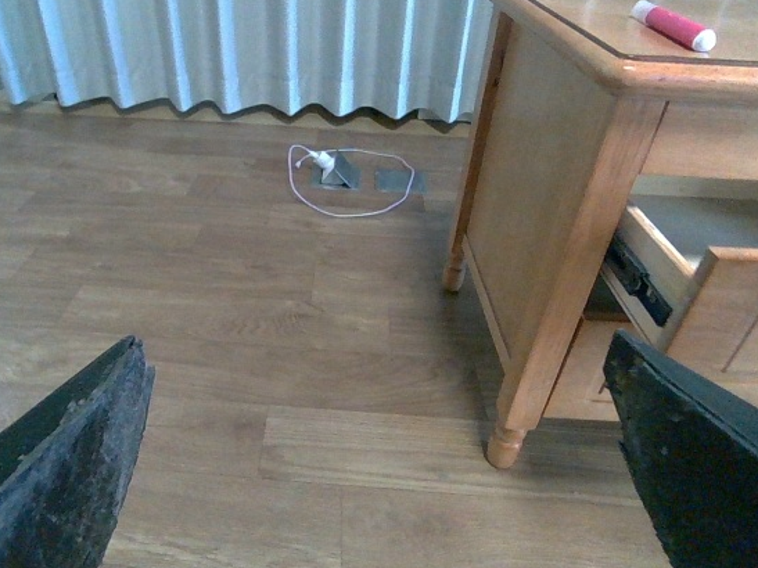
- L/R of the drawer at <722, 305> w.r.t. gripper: right
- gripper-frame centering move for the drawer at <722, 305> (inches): right: 10.6, down: 6.2
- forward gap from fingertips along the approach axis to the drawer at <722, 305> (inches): 9.0
